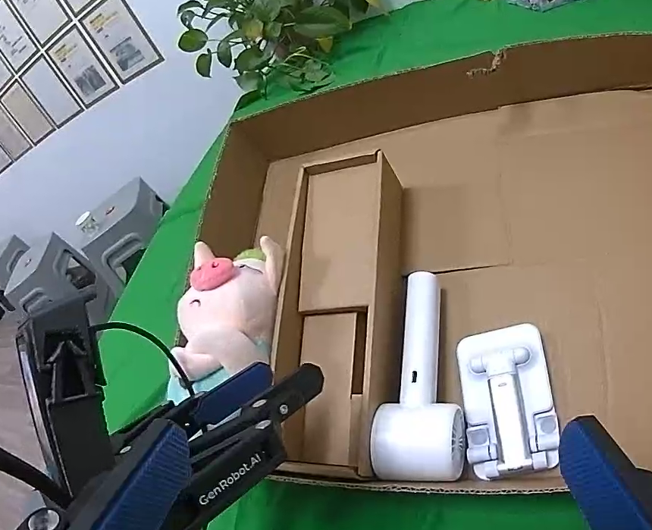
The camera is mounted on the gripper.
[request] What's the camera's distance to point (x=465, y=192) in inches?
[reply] Looks like 15.2 in.
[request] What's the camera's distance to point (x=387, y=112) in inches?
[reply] Around 16.9 in.
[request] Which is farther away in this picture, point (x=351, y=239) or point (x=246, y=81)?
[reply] Point (x=246, y=81) is the more distant one.
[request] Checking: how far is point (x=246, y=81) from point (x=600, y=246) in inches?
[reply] Looks like 38.2 in.
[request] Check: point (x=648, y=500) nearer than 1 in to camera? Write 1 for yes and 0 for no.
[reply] 0
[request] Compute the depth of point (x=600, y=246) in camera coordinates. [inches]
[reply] I'd estimate 12.1 in.
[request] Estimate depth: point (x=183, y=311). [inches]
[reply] Approximately 13.9 in.
